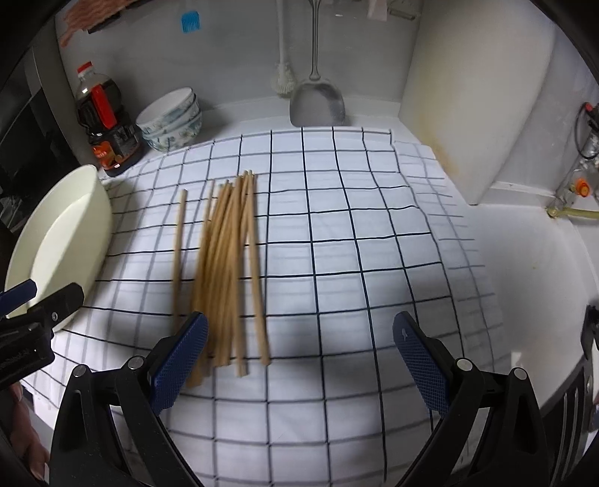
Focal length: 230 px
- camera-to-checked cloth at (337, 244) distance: 24.4 cm
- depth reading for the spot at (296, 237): 24.9 cm
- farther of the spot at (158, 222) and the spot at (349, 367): the spot at (158, 222)
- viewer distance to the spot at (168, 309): 20.7 cm
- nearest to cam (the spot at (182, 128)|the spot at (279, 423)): the spot at (279, 423)
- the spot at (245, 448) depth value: 13.9 cm
